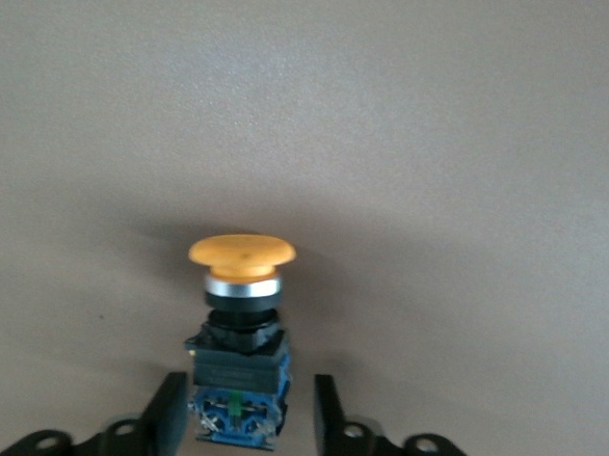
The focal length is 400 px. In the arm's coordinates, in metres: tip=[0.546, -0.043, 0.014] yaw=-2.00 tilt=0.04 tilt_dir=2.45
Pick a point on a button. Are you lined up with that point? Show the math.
Button: at (242, 344)
Spot straight below the gripper: (252, 397)
Offset right in the image ≈ -0.003 m
Offset up in the image ≈ 0.027 m
Image right, in the arm's axes = (cos(yaw), sin(yaw)) = (cos(-2.00), sin(-2.00)) = (-0.416, -0.909)
Image up, in the arm's axes = (-sin(yaw), cos(yaw)) = (0.909, -0.416)
Move = offset right × image right + offset up × image up = -0.003 × (-0.416, -0.909) + 0.027 × (0.909, -0.416) = (0.026, -0.009) m
New position = tip + move = (0.546, -0.043) + (0.026, -0.009) = (0.572, -0.052) m
Length of the move = √(0.026² + (-0.009)²) = 0.028 m
Lined up (within 0.02 m)? 0.028 ≥ 0.02, so no
